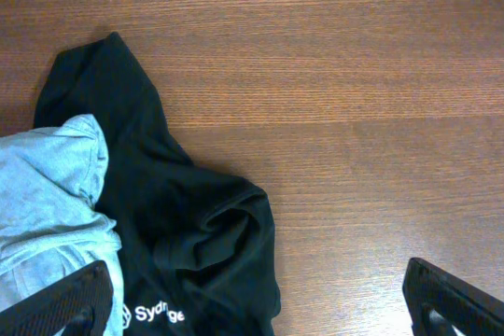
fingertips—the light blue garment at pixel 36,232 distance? approx 22.4 cm
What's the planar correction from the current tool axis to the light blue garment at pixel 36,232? left: 17.5 cm / down: 7.7 cm
